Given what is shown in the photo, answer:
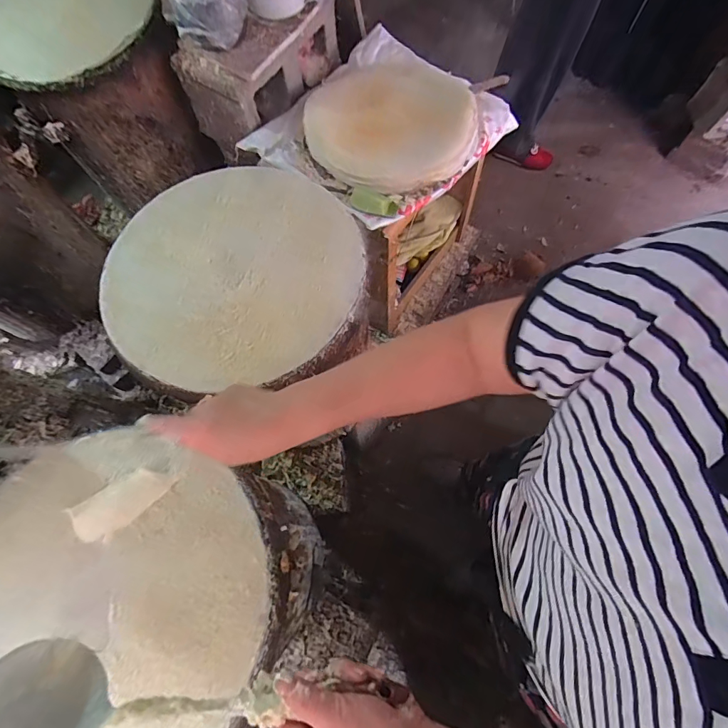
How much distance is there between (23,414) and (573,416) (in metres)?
0.885

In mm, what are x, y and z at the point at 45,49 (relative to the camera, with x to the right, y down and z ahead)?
(-659, -652, 839)

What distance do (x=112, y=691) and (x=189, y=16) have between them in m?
1.066

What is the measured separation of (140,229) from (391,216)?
455 mm

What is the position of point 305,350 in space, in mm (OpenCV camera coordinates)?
(-77, -18, 536)

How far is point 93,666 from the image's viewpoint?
35.7cm

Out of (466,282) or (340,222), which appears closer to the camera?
(340,222)

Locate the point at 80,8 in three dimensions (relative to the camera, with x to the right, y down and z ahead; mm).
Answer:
(-593, -742, 846)

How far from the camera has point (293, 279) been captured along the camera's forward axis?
0.568m

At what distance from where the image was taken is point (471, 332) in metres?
0.360

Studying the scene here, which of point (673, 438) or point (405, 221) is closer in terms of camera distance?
point (673, 438)

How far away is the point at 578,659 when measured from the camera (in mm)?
277

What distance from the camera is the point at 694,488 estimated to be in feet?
0.636

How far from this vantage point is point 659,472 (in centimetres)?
21.1

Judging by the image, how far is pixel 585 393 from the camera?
0.259m

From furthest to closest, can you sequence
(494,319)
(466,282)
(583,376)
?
1. (466,282)
2. (494,319)
3. (583,376)

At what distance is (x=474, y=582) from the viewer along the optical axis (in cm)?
117.3

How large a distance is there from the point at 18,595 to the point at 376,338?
3.220 feet

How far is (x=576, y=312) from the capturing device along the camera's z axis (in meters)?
0.258

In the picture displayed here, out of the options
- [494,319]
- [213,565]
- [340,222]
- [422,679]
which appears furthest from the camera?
[422,679]

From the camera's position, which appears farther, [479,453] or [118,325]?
[479,453]

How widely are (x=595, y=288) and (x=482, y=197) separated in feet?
5.000
